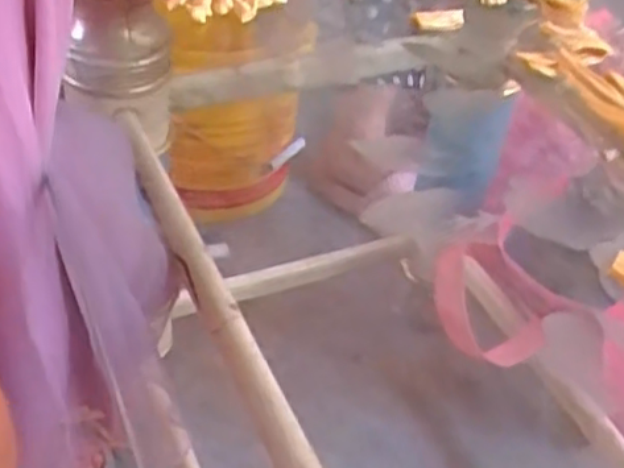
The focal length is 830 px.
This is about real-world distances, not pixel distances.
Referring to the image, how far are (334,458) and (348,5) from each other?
44.2 cm

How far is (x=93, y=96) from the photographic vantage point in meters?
0.571

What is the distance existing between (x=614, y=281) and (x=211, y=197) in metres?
0.733

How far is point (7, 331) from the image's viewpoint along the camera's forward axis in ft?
1.259

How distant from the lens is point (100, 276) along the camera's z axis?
1.472 feet

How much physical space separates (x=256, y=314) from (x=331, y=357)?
3.82 inches

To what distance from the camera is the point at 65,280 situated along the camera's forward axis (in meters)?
0.422

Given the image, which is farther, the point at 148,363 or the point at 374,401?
the point at 374,401

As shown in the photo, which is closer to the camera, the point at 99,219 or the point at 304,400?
the point at 99,219

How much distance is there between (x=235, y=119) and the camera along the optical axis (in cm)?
98.5

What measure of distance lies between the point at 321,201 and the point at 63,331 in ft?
2.273

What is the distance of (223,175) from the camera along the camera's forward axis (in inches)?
39.80

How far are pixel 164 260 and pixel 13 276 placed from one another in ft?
0.503

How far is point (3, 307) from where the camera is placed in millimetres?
375

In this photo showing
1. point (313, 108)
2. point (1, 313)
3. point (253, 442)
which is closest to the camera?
point (1, 313)

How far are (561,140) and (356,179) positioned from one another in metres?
0.262

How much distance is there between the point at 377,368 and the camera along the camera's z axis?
86.4cm

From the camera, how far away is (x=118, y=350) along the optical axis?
0.481m

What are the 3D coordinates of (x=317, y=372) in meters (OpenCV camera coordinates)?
(0.005, 0.141, 0.839)

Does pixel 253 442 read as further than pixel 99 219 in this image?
Yes

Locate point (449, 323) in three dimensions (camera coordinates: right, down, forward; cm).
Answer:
(11.8, 7.7, 71.2)

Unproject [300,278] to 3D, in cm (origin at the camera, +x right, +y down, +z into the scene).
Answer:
(-1.2, 4.6, 84.0)

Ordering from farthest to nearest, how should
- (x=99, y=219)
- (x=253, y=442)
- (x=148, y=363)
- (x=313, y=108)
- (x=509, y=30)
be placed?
(x=313, y=108) → (x=253, y=442) → (x=509, y=30) → (x=148, y=363) → (x=99, y=219)
